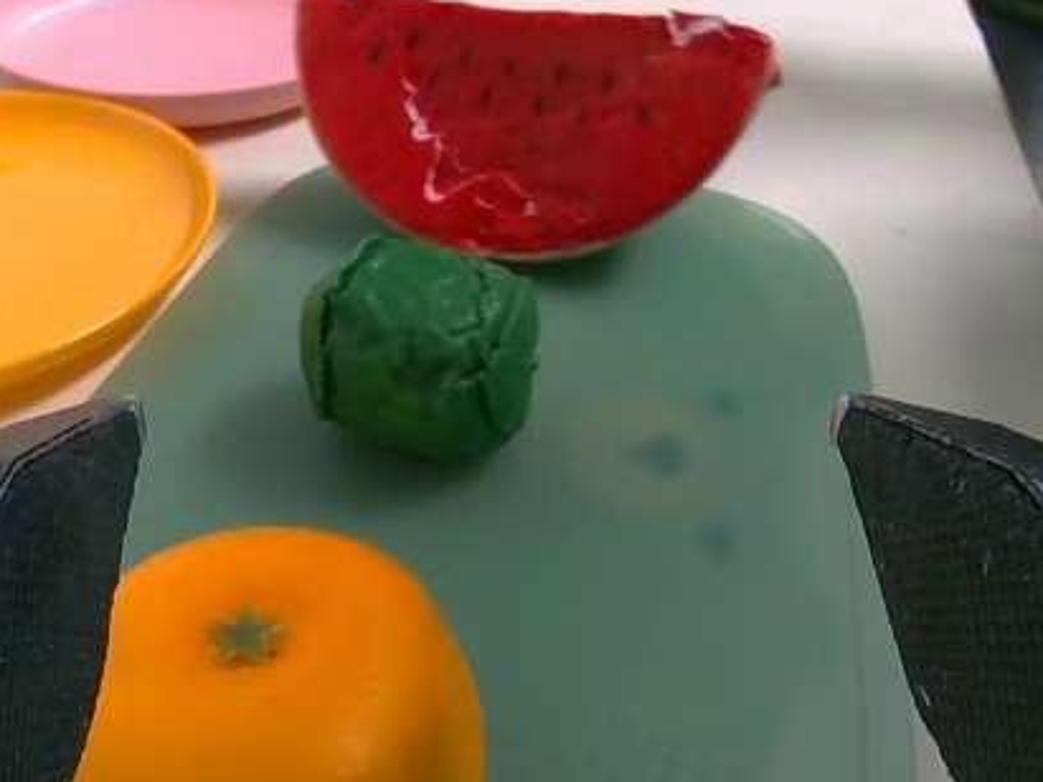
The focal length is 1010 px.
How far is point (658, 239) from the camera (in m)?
0.350
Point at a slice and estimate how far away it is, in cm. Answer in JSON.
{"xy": [513, 135], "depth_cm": 31.8}
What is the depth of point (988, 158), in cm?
41.3
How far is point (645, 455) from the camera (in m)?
0.261
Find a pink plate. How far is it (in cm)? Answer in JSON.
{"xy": [186, 36], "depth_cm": 49.5}
